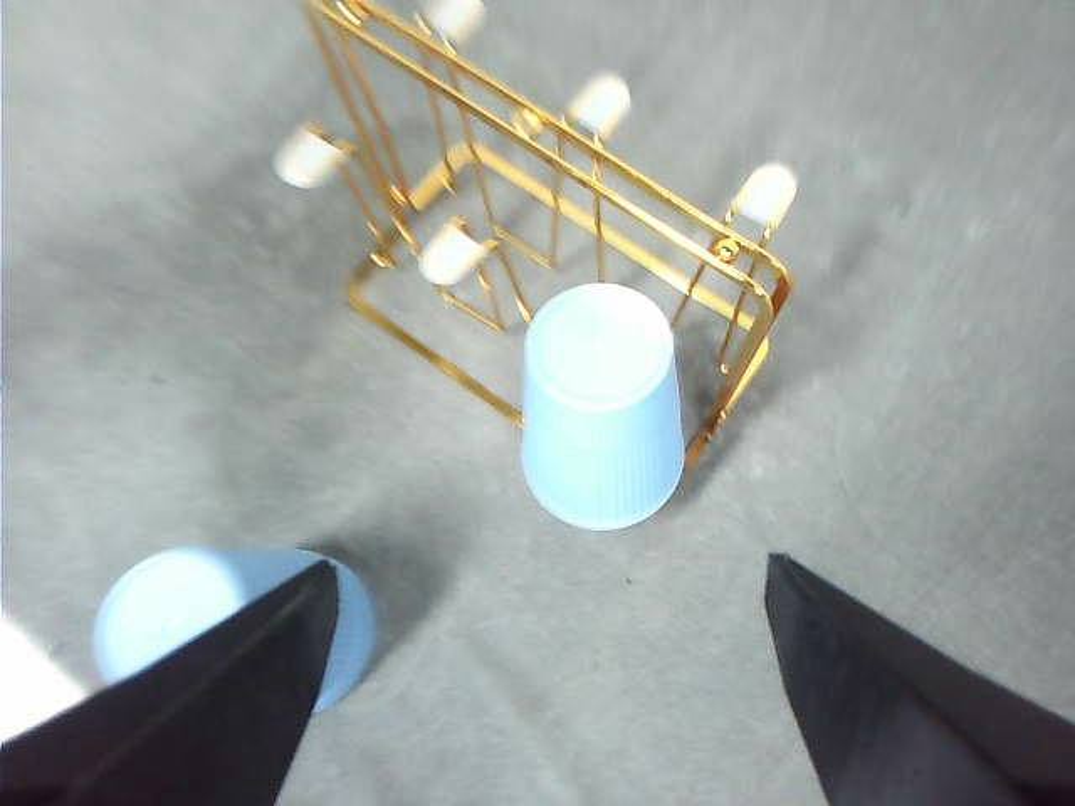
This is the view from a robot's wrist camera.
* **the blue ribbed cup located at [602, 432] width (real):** 2.5 in.
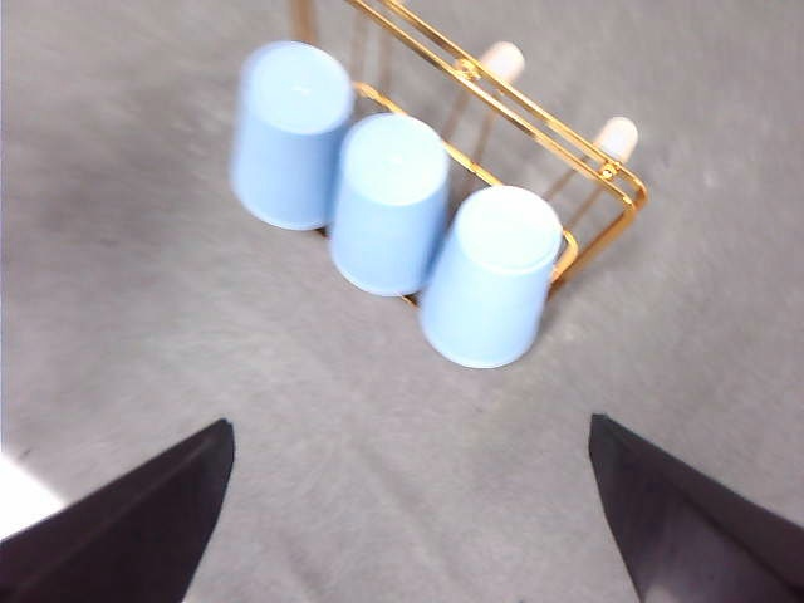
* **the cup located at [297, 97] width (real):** 2.4 in.
